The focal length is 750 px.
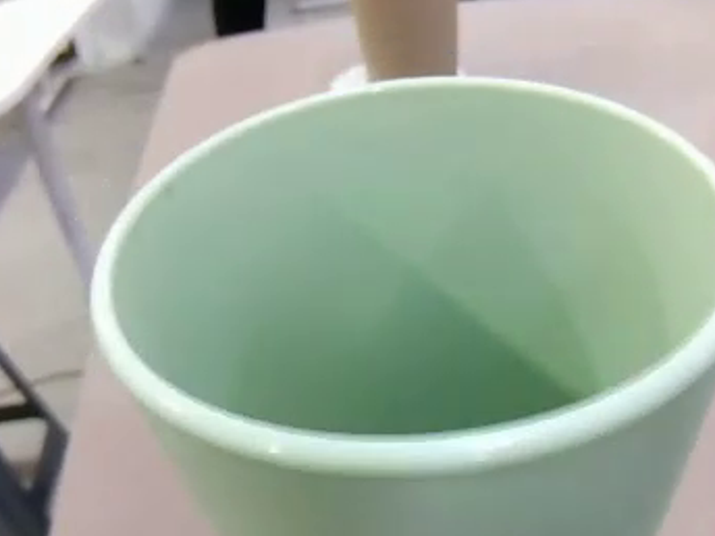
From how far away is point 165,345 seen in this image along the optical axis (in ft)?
0.324

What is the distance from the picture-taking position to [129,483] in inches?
10.61

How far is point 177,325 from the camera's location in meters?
0.104

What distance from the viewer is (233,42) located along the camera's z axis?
0.674 metres

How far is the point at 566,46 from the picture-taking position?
0.568 m

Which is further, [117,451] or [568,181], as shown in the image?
[117,451]

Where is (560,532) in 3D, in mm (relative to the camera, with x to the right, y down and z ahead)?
(21, 26, 71)

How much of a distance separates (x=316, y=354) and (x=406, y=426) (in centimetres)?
2.7

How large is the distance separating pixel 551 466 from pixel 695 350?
1.8cm

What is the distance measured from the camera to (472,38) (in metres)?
0.600

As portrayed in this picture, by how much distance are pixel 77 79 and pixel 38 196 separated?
1.267 meters

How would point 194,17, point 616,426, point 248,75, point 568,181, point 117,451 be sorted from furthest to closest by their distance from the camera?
point 194,17 → point 248,75 → point 117,451 → point 568,181 → point 616,426

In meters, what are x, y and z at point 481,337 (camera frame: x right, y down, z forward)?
(0.022, 0.012, 0.135)

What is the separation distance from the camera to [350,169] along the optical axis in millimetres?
122

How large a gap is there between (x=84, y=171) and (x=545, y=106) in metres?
2.692

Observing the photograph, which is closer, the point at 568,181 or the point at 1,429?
the point at 568,181

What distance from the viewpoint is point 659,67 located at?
0.522 m

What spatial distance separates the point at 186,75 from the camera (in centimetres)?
61.7

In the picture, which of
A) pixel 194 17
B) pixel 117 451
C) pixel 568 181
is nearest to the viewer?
pixel 568 181

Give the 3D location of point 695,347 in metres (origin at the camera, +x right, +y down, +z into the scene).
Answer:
(0.032, 0.007, 0.066)

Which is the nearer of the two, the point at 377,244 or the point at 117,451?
the point at 377,244

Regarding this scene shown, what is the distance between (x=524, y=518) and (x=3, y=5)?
1319mm

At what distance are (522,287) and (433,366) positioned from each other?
0.077ft
